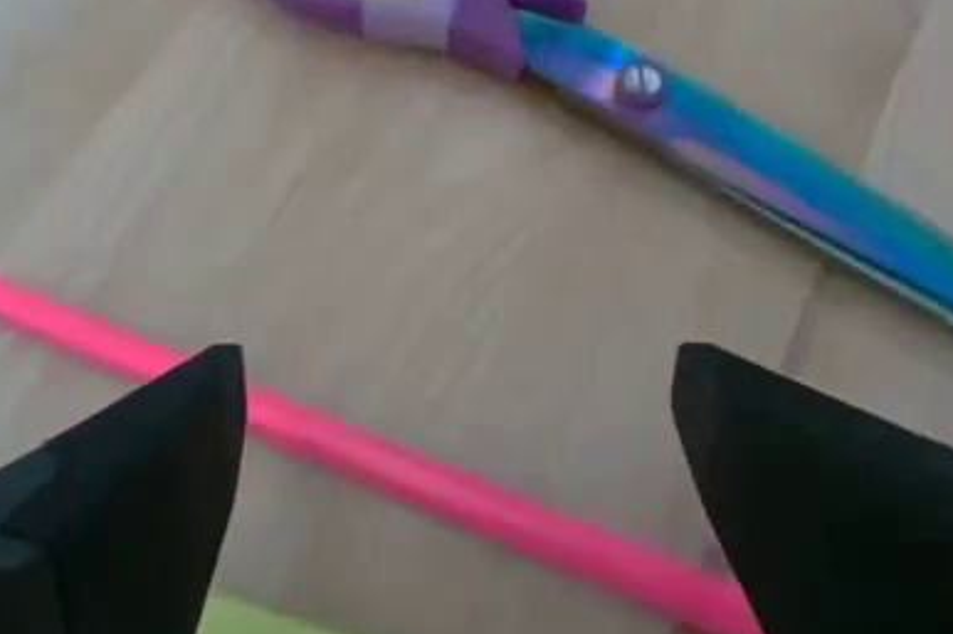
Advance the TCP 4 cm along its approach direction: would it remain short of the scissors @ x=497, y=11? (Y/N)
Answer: Y
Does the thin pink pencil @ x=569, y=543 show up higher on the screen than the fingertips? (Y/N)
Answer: N.
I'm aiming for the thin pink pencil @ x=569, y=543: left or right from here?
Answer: Right, I think.
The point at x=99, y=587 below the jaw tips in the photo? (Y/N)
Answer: Y.
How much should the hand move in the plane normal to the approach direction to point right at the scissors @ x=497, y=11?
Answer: Go 0.010 m to the right and 0.045 m up.
